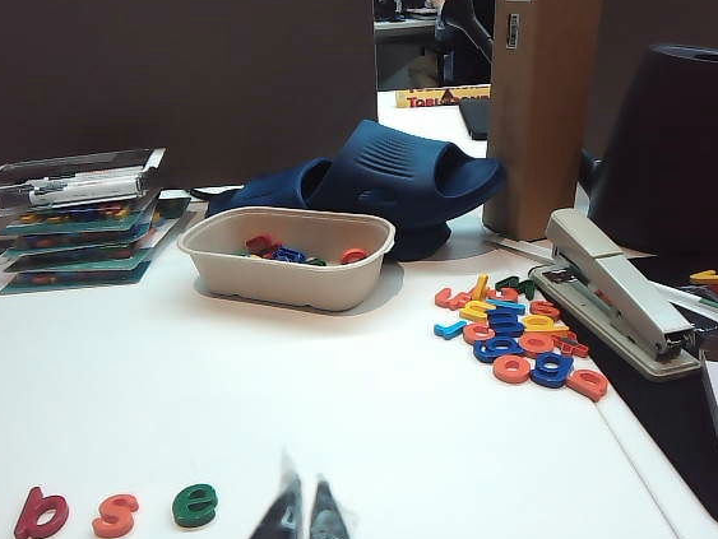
pixel (710, 528) range from camera: 277 millimeters.
pixel (177, 179) range from camera: 727 millimeters.
pixel (82, 377) range from camera: 419 millimeters.
pixel (325, 117) range from camera: 701 millimeters.
pixel (198, 517) range from camera: 294 millimeters.
pixel (214, 464) range from camera: 334 millimeters.
pixel (716, 487) camera distance: 295 millimeters.
d(pixel (716, 487), pixel (710, 528)): 26 millimeters.
